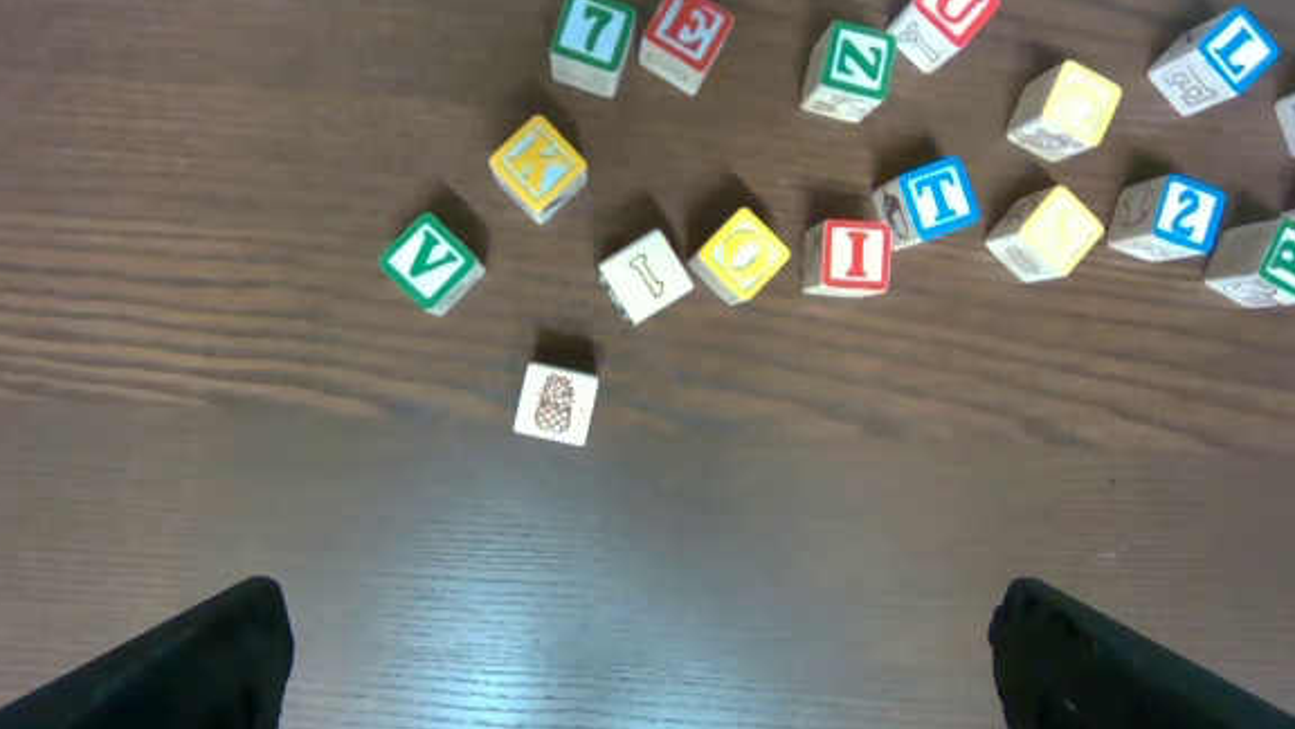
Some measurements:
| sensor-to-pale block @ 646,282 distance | 12 in |
